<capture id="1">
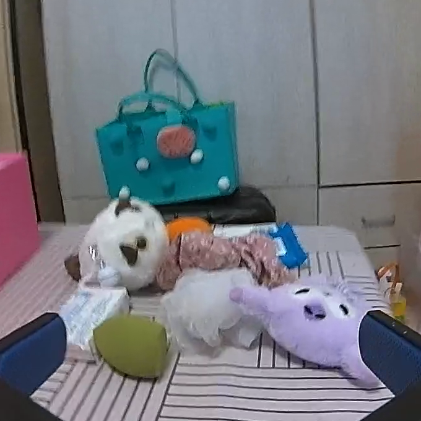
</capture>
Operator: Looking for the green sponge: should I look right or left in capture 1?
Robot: Left.
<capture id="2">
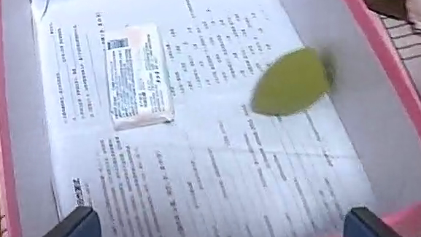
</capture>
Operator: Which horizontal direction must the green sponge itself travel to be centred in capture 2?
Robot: Left.
